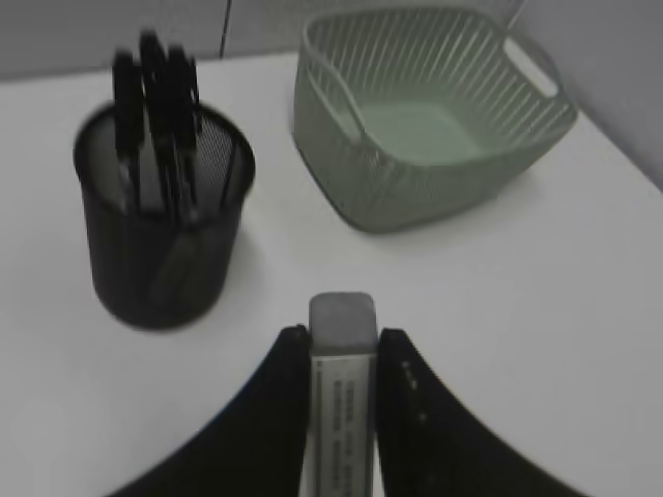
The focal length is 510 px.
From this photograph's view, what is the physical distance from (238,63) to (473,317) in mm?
285

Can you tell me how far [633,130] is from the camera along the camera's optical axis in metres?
0.541

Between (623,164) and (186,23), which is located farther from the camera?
(623,164)

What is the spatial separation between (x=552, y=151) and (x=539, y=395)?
0.257 m

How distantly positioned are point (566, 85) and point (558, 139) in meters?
0.259

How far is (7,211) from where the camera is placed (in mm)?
303

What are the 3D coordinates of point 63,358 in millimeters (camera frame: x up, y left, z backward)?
(-68, 140, -269)

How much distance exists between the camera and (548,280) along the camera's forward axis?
1.319ft

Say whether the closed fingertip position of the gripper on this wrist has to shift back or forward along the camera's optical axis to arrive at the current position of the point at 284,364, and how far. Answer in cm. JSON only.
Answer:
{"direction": "back", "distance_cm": 2.3}

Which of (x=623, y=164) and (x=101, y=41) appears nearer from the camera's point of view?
(x=101, y=41)

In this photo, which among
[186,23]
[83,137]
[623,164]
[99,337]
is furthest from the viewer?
[623,164]

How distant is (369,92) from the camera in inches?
17.88

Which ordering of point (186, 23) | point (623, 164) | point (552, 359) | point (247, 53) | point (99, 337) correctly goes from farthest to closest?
point (623, 164)
point (247, 53)
point (186, 23)
point (552, 359)
point (99, 337)

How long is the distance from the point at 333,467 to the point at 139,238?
0.147 m

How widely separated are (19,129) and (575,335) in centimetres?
41.1

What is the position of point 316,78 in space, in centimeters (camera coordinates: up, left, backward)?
(10.5, 1.1, -35.3)

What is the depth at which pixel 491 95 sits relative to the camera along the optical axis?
0.467m

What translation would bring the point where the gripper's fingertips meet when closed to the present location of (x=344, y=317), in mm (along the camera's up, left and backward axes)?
(12, -1, 8)

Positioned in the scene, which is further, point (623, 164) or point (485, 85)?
point (623, 164)

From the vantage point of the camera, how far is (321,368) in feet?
0.350

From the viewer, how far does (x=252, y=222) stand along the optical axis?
35.0 cm

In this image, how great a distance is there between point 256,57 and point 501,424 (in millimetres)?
351

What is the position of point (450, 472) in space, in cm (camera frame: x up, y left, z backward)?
(-3.1, -1.5, -6.5)

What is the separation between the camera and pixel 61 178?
32.5 centimetres

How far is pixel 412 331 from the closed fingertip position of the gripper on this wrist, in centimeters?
22.8

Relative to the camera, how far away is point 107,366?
0.273 meters

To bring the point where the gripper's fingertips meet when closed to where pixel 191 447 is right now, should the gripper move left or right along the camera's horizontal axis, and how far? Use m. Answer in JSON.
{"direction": "left", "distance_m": 0.022}
